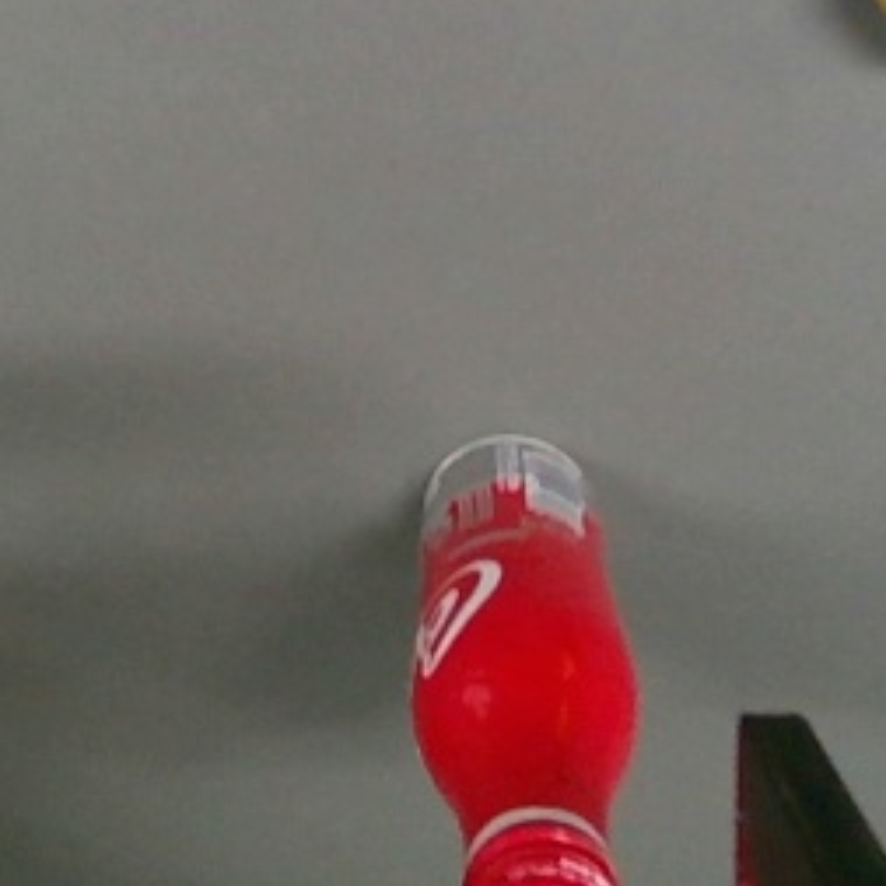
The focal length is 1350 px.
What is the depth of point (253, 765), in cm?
42.1
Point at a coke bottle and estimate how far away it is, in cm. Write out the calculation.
Location: (523, 737)
Edge pixels: (414, 721), (639, 721)
Size in pixels = 639 − 414 = 225 px
Real size ≈ 4.8 cm
Distance = focal length × real size / size in pixels = 1350 × 4.8 / 225 = 28.8 cm
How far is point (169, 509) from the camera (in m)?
0.401
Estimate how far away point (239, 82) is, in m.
0.372
